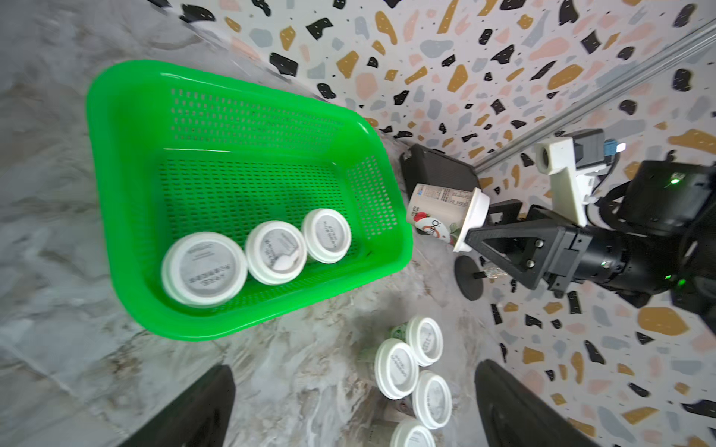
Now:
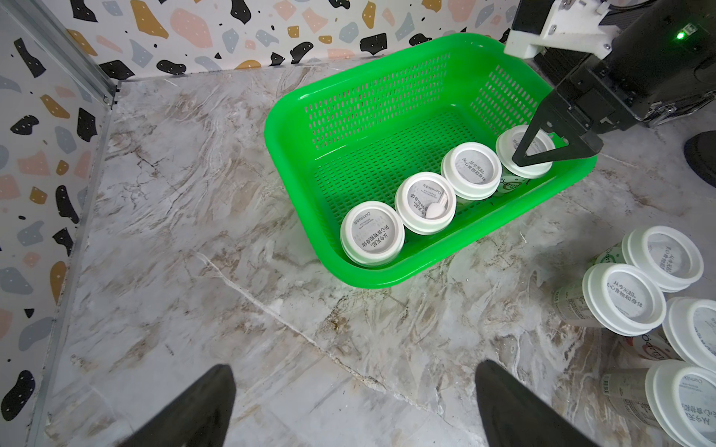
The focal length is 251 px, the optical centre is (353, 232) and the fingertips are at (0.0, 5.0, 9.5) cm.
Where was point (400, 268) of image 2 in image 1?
[226, 319]
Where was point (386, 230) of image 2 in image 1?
[226, 270]
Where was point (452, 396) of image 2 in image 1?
out of view
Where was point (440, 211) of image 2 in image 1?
[289, 265]
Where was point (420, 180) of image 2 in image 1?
[279, 228]
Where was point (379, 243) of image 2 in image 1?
[212, 283]
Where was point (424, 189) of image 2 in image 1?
[281, 238]
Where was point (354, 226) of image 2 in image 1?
[186, 255]
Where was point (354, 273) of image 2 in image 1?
[161, 315]
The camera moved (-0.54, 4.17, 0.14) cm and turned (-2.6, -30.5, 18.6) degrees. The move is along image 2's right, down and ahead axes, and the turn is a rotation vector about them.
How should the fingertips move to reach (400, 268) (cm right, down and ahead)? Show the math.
In image 1: (226, 319)
Lens distortion: small
Without the rotation = (226, 319) rotated by (2.6, 30.5, -18.6) degrees = (396, 312)
Shift in y = 312 - 268 = 44 px
Pixels from centre = 312 - 232 = 80 px
Depth = (focal length * move down - pixels from centre * move ahead) / shift = (251 * 4.17 - 80 * 0.14) / 44 = (1046.67 - 11.2) / 44 = 1035.47 / 44 = 23.5 cm
Right of the camera ~ 4.4 cm
Down from the camera ~ 3.2 cm
From the fingertips = (right, down, depth) - fingertips = (4.4, 3.2, 23.5) - (0.0, 5.0, 9.5) = (4.4, -1.8, 14.0) cm
Between the fingers? no
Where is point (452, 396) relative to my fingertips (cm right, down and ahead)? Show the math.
In image 1: out of view, so can't triangulate
Estimated depth ~ 29.0 cm
Right of the camera ~ 11.4 cm
Down from the camera ~ 17.8 cm
From the fingertips = (right, down, depth) - fingertips = (11.4, 17.8, 29.0) - (0.0, 5.0, 9.5) = (11.4, 12.8, 19.5) cm
Between the fingers? no
